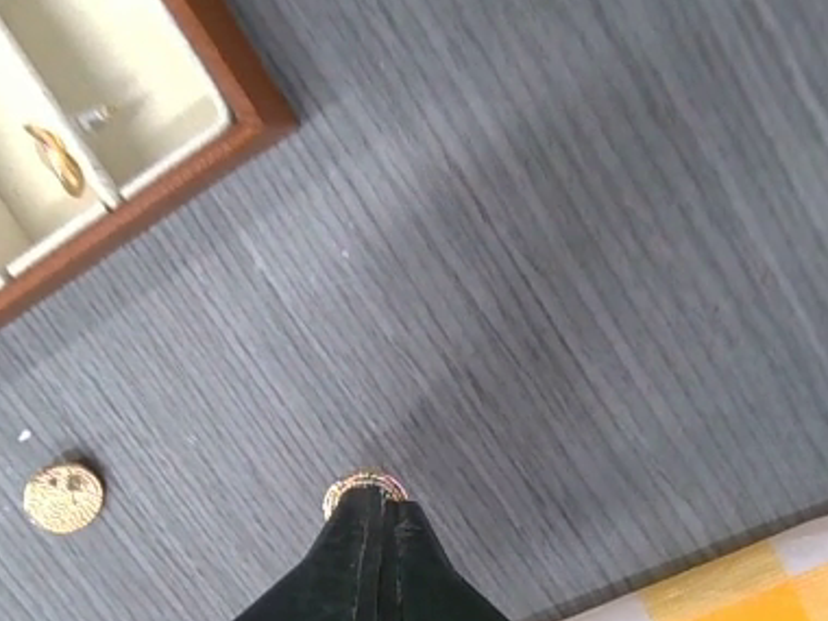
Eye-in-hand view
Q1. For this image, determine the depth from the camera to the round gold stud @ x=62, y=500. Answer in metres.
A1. roughly 0.173 m

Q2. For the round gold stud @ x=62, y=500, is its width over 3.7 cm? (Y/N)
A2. N

